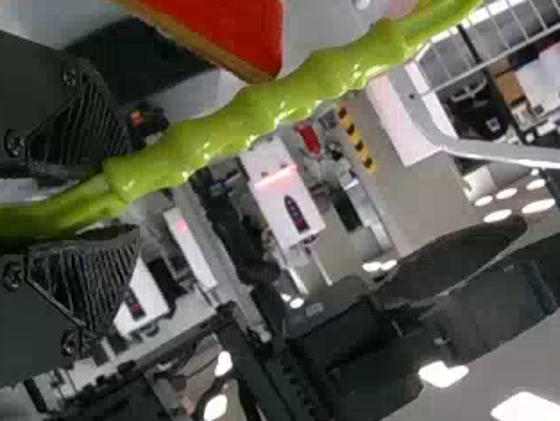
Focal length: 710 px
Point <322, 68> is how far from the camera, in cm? ~16.3 cm
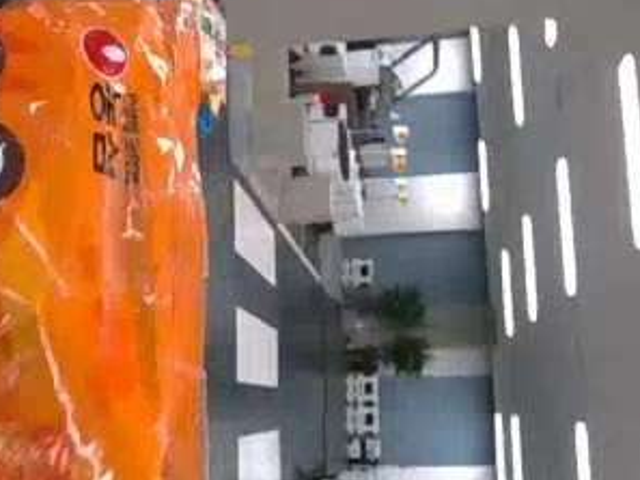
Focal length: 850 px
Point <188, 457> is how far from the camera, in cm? ~20.4 cm
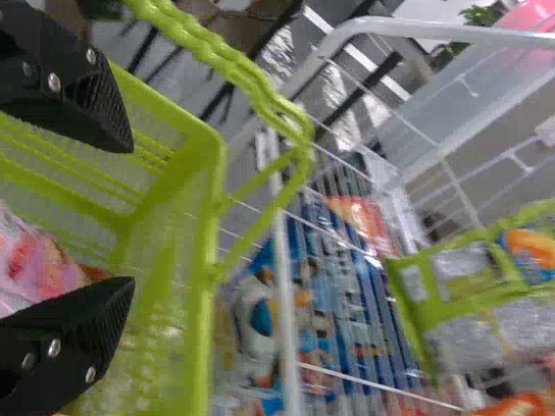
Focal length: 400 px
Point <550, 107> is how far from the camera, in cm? ~170.0 cm
